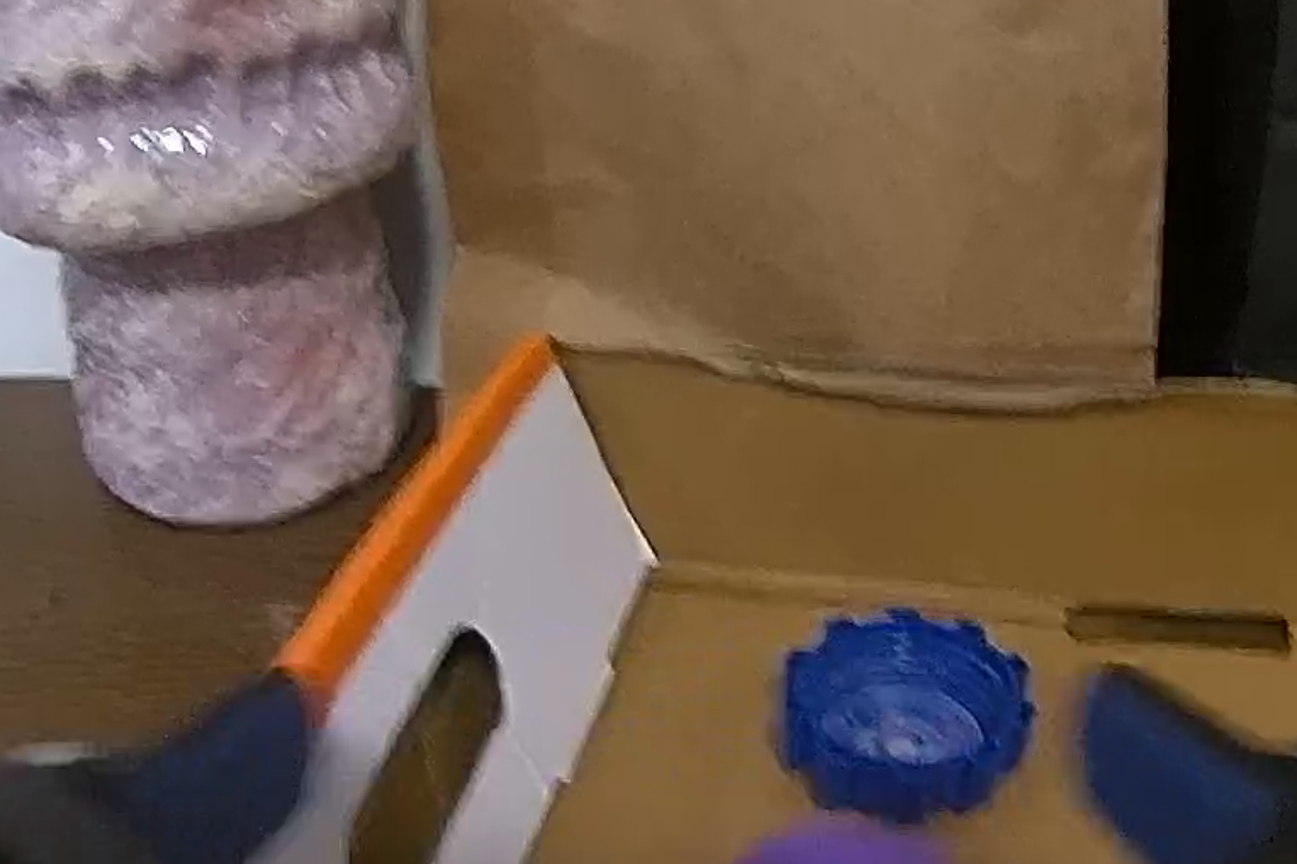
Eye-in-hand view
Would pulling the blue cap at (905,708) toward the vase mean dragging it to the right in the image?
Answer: No
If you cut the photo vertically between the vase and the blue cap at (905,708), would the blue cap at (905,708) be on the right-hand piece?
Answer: Yes
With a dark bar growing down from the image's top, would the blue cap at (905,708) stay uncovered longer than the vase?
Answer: Yes
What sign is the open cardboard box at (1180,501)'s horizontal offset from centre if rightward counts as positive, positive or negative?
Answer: Positive
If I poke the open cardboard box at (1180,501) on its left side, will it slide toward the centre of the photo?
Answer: No
